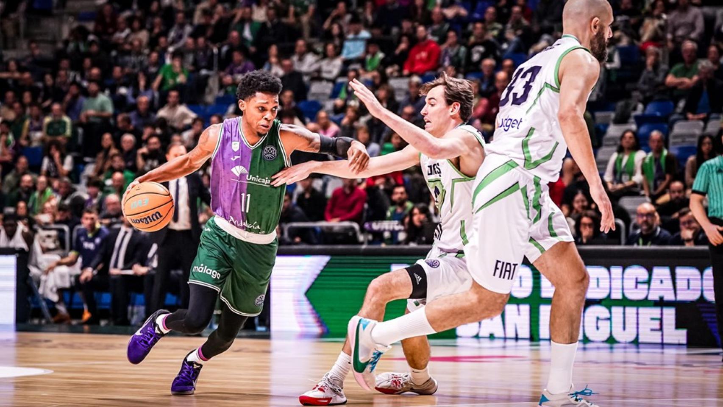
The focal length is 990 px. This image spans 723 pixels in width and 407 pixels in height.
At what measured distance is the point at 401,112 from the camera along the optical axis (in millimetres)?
14039

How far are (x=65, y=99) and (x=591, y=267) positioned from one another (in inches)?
477

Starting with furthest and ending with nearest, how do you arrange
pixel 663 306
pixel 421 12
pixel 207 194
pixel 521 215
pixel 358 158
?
1. pixel 421 12
2. pixel 207 194
3. pixel 663 306
4. pixel 358 158
5. pixel 521 215

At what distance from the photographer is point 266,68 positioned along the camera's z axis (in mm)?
17469

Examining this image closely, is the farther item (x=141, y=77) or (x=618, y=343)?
(x=141, y=77)

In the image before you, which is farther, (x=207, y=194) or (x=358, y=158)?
(x=207, y=194)

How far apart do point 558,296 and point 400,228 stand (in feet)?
22.5

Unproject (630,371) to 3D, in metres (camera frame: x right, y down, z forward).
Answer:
(2.00, 1.25, 7.36)

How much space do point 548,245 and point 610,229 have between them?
0.31 meters

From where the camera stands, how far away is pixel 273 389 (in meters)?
5.96

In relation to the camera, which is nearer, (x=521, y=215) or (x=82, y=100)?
(x=521, y=215)

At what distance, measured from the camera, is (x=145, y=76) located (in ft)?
60.4

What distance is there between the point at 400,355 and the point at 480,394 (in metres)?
3.09

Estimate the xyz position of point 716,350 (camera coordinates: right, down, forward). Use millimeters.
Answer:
(3318, 1371, 9242)

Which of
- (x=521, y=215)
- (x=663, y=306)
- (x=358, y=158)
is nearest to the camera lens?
(x=521, y=215)

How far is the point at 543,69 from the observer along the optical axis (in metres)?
4.88

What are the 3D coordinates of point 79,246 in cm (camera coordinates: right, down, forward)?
(-389, 60, 1366)

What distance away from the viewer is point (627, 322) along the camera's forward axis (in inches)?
390

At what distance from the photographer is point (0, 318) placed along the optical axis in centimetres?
1349

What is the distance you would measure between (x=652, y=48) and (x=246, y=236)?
9.23m

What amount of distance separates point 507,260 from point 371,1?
13.8m

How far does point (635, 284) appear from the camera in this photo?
9844 millimetres

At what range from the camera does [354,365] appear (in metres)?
4.89
